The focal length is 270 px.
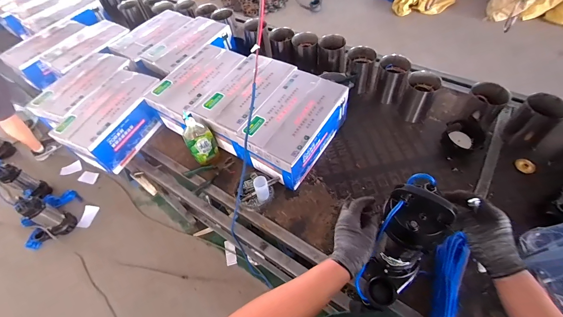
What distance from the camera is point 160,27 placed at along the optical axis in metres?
1.410

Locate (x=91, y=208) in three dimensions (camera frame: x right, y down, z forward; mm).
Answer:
(-1344, 353, 1930)

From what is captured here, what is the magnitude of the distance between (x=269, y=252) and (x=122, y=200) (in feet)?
5.181

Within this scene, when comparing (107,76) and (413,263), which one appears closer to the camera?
(413,263)

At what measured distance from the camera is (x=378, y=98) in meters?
1.216

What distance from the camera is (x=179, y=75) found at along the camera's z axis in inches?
46.14

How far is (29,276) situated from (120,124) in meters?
1.445

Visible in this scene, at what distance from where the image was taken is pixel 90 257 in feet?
5.865

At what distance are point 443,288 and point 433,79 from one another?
751mm

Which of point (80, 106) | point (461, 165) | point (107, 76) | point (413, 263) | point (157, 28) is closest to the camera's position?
point (413, 263)

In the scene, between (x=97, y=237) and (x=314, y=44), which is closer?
(x=314, y=44)

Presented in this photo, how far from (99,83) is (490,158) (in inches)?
62.02

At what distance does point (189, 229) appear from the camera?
1819mm

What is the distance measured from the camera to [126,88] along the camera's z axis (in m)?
1.148

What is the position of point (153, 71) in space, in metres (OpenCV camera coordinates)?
(-0.574, -0.390, 1.225)

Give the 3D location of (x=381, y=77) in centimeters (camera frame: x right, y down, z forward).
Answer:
(42.7, -34.6, 117.2)

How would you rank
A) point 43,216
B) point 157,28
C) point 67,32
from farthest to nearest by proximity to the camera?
point 43,216 > point 67,32 > point 157,28

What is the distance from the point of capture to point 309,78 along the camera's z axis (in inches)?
41.61

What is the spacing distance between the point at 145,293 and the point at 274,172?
1236 millimetres

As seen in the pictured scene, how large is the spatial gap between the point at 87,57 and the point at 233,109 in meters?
0.869

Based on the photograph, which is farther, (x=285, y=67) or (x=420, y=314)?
(x=285, y=67)

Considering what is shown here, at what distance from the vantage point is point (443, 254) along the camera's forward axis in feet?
2.490

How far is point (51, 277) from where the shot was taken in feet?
5.633
